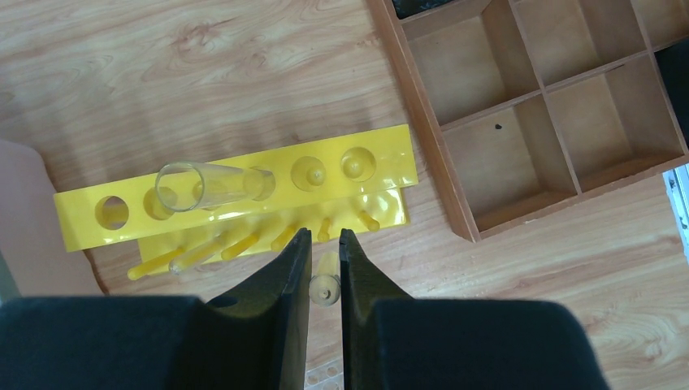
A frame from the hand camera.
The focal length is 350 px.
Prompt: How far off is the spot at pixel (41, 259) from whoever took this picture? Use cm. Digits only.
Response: 24.8

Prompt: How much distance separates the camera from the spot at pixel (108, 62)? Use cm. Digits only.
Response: 30.5

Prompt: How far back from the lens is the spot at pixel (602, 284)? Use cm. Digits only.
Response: 30.9

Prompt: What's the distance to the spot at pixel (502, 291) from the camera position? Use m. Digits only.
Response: 0.310

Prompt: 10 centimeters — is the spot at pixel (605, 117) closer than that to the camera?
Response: No

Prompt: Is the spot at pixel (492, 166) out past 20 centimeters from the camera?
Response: Yes

